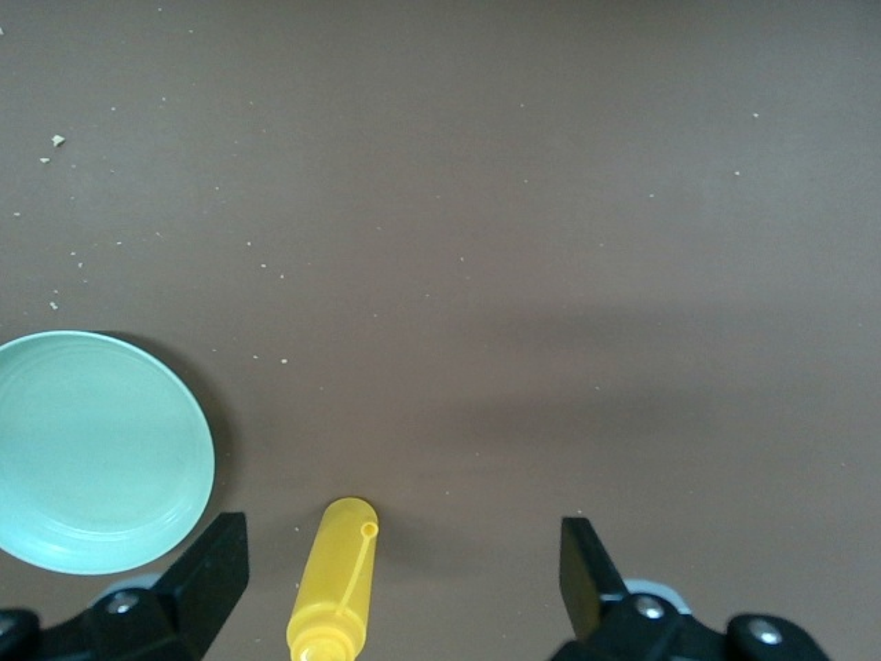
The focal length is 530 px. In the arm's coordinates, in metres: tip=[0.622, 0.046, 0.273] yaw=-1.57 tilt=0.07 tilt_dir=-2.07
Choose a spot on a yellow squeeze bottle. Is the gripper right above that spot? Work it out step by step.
Yellow squeeze bottle: pixel (332, 606)
Spot straight below the gripper: (406, 356)
Gap right in the picture ≈ -0.048 m
Gap up in the picture ≈ -0.128 m
Picture right, in the arm's axes = (cos(yaw), sin(yaw)) = (cos(-1.57), sin(-1.57)) = (0.001, -1.000)
Picture up, in the arm's axes = (-sin(yaw), cos(yaw)) = (1.000, 0.001)
Move = gap right × picture right + gap up × picture up = -0.048 × (0.001, -1.000) + (-0.128) × (1.000, 0.001) = (-0.128, 0.048) m
Target = tip + move = (0.622, 0.046) + (-0.128, 0.048) = (0.494, 0.094) m
Length of the move = √((-0.128)² + 0.048²) = 0.137 m
Lined up (within 0.02 m)? 0.137 ≥ 0.02, so no
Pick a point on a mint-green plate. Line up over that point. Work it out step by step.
Mint-green plate: pixel (108, 450)
Spot straight below the gripper: (406, 356)
Gap right in the picture ≈ -0.241 m
Gap up in the picture ≈ -0.071 m
Picture right, in the arm's axes = (cos(yaw), sin(yaw)) = (cos(-1.57), sin(-1.57)) = (0.001, -1.000)
Picture up, in the arm's axes = (-sin(yaw), cos(yaw)) = (1.000, 0.001)
Move = gap right × picture right + gap up × picture up = -0.241 × (0.001, -1.000) + (-0.071) × (1.000, 0.001) = (-0.071, 0.241) m
Target = tip + move = (0.622, 0.046) + (-0.071, 0.241) = (0.551, 0.287) m
Length of the move = √((-0.071)² + 0.241²) = 0.251 m
Lined up to begin with (within 0.02 m)? 0.251 ≥ 0.02, so no
